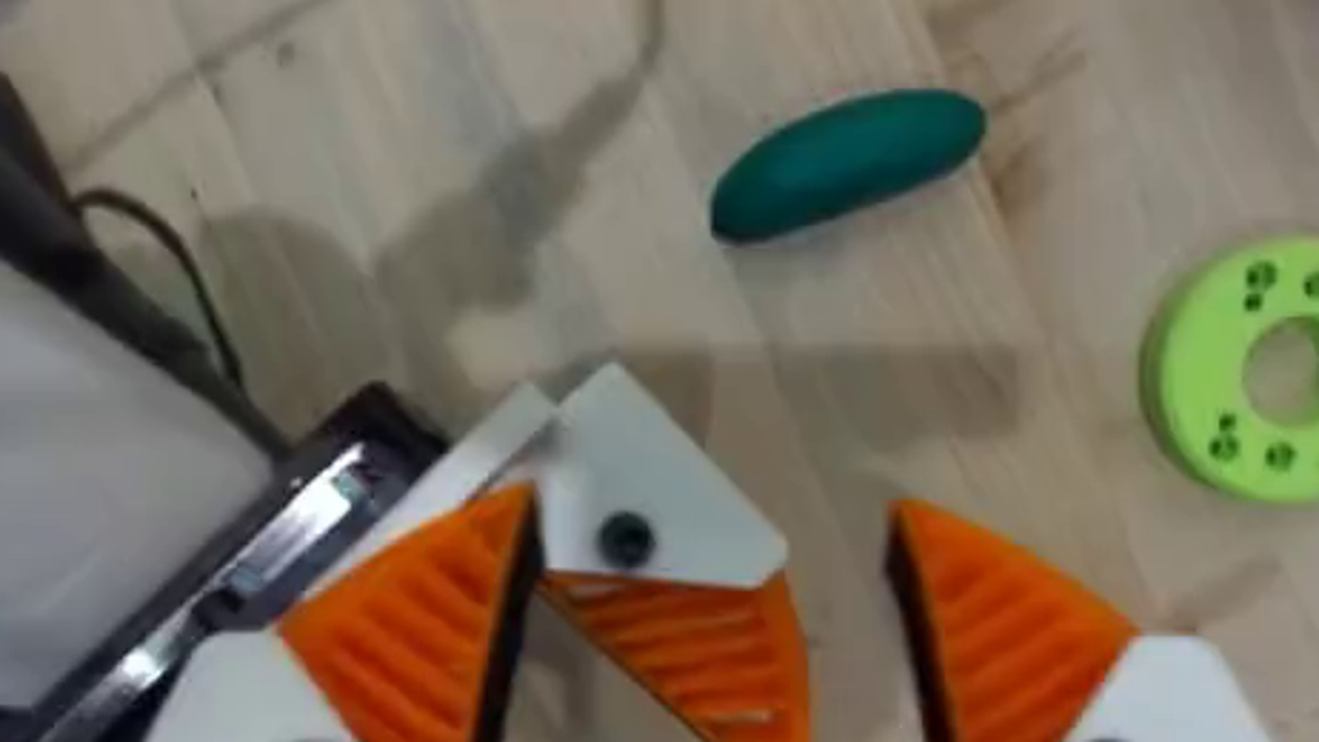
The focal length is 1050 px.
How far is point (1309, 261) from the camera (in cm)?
33.5
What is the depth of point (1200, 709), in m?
0.123
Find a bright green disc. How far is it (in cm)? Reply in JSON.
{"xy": [1283, 369], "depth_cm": 35.6}
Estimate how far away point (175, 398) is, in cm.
17.1
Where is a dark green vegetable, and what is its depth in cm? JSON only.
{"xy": [843, 164], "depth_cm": 32.3}
